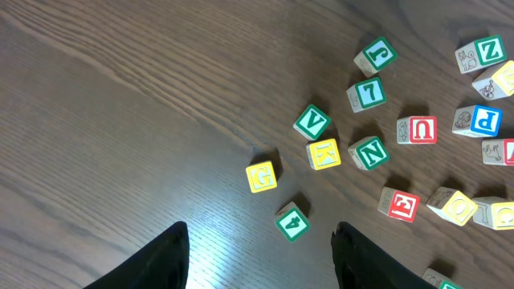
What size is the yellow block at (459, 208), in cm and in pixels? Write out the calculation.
Physical span ≈ 3.1 cm
Edges: (450, 220), (468, 198)
Apparent span = √((468 - 450)² + (220 - 198)²) = 28 px
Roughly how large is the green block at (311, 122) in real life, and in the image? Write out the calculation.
Physical span ≈ 3.3 cm
Edges: (303, 134), (321, 111)
Apparent span = √((321 - 303)² + (134 - 111)²) = 29 px
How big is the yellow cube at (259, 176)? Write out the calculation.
Physical span ≈ 3.0 cm
Edges: (248, 180), (274, 173)
Apparent span = √((274 - 248)² + (180 - 173)²) = 27 px
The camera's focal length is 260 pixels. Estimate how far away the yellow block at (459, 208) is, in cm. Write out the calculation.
Distance from the camera = focal length · physical span / apparent span = 260 · 3.1 / 28 = 28.8 cm
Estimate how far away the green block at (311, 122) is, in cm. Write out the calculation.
Distance from the camera = focal length · physical span / apparent span = 260 · 3.3 / 29 = 29.6 cm
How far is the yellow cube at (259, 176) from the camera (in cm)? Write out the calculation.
Distance from the camera = focal length · physical span / apparent span = 260 · 3.0 / 27 = 28.9 cm
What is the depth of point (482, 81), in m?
0.301
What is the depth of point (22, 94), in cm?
34.0
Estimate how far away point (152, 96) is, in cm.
33.3
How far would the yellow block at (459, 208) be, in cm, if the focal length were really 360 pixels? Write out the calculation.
Distance from the camera = focal length · physical span / apparent span = 360 · 3.1 / 28 = 39.9 cm
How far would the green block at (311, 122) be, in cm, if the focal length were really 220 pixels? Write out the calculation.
Distance from the camera = focal length · physical span / apparent span = 220 · 3.3 / 29 = 25.0 cm
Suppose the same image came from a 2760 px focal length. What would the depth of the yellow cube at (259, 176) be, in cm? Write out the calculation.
Distance from the camera = focal length · physical span / apparent span = 2760 · 3.0 / 27 = 306.7 cm
